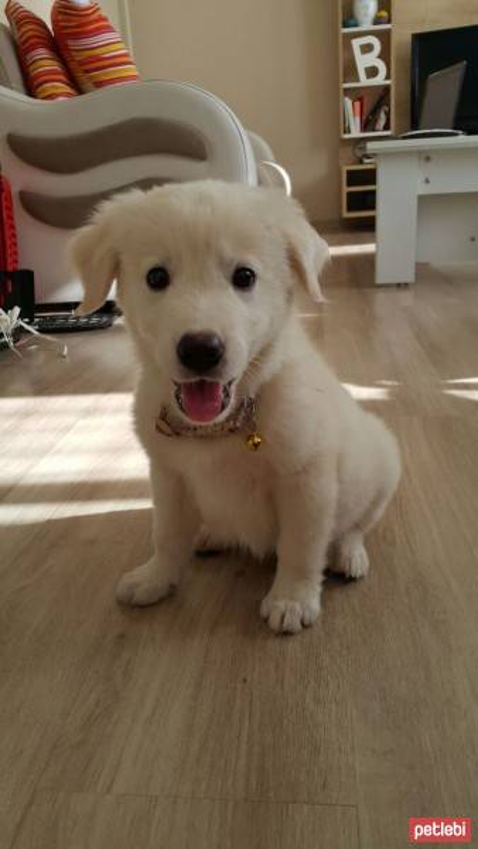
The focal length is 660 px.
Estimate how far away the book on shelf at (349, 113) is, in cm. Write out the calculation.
Edge pixels: (347, 96), (350, 134)
True size: about 38.2 cm
Apparent size = sqrt((350 - 347)^2 + (134 - 96)^2) = 38 px
Depth = focal length * true size / apparent size = 660 * 38.2 / 38 = 663.5 cm
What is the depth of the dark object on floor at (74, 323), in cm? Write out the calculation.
Edge pixels: (33, 324), (114, 319)
True size: about 38.3 cm
Apparent size = sqrt((114 - 33)^2 + (324 - 319)^2) = 81 px
Depth = focal length * true size / apparent size = 660 * 38.3 / 81 = 312.1 cm
